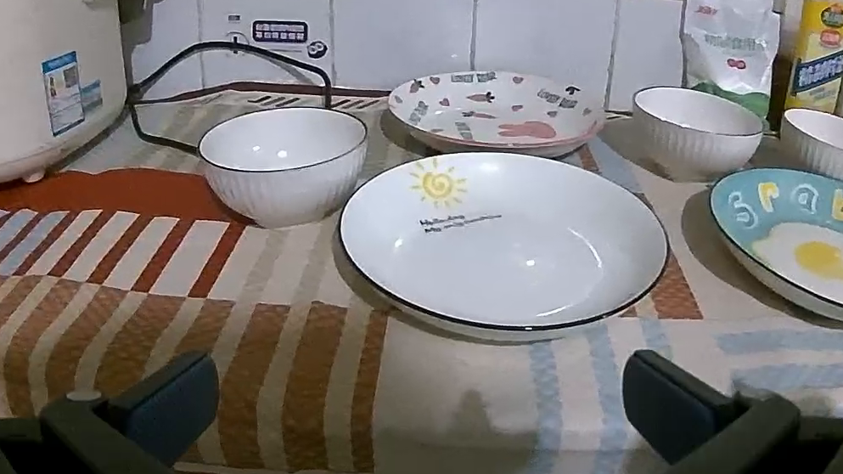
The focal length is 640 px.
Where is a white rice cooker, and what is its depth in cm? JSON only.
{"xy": [4, 62], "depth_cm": 42.7}
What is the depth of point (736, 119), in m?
0.53
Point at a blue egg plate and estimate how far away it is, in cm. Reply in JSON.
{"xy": [829, 256], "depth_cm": 39.6}
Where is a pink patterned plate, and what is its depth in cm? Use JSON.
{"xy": [496, 110], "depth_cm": 63.3}
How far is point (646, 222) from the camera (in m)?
0.39
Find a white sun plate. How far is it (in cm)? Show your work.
Location: (505, 248)
Edge pixels: (337, 246), (670, 246)
Apparent size = 670 - 337 = 333 px
Actual size ≈ 19.9 cm
Distance = focal length × actual size / apparent size = 640 × 19.9 / 333 = 38.2 cm
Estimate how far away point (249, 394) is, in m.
0.30
